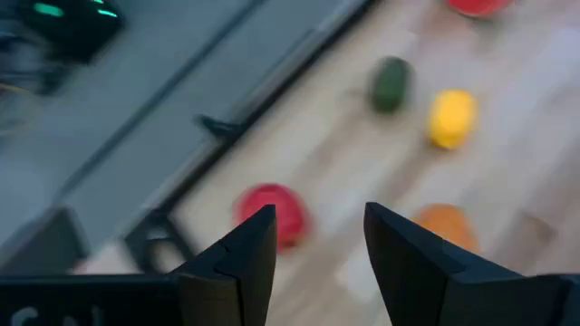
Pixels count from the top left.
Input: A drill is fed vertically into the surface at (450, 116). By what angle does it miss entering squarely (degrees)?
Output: 9°
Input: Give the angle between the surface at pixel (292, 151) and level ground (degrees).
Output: 0°
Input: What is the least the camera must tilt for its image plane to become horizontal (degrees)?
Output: 30°
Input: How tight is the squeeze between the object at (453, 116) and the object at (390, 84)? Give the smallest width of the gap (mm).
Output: 37 millimetres
